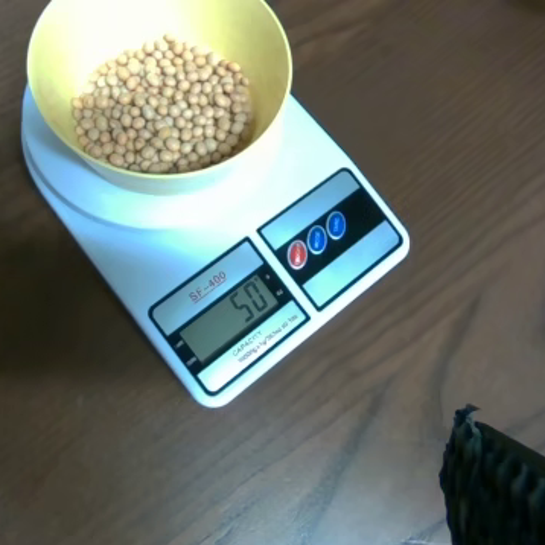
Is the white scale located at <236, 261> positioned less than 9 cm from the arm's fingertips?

nope

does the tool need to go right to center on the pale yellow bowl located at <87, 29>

nope

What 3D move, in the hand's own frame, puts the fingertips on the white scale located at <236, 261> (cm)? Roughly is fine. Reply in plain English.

It's 1 cm right, 4 cm down and 17 cm forward in the gripper's frame.

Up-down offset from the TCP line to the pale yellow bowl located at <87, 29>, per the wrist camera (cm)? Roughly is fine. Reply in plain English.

7 cm up.

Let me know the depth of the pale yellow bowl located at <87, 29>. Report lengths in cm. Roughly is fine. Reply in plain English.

Maybe 25 cm.

